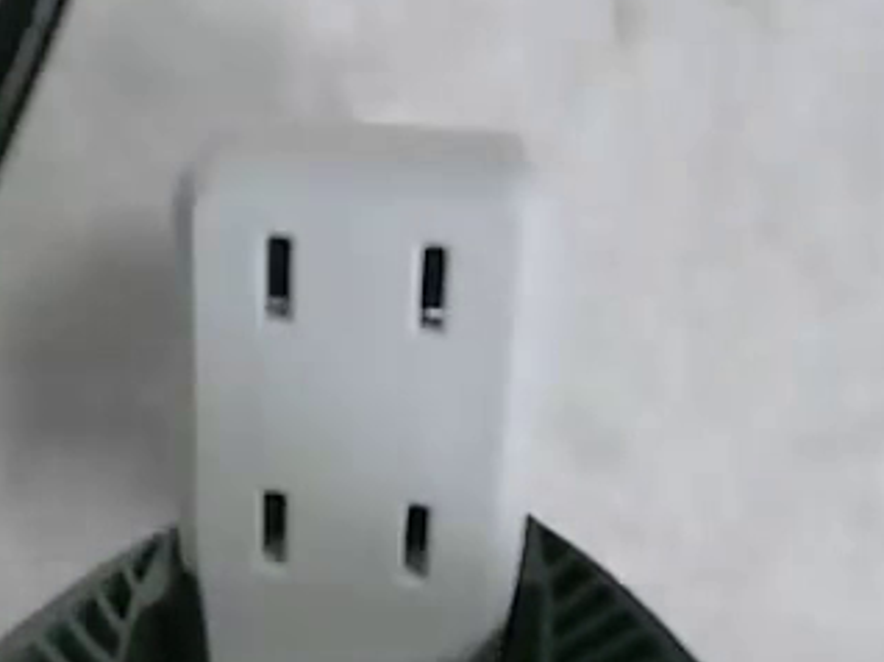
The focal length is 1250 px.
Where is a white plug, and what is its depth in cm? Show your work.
Location: (359, 257)
Endpoints: (193, 428), (524, 428)
Apparent size = 524 - 193 = 331 px
Physical size ~ 2.7 cm
Distance from the camera = focal length * physical size / apparent size = 1250 * 2.7 / 331 = 10.2 cm
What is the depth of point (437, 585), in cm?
10.8
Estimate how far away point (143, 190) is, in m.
0.14
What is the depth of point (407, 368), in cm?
10.1
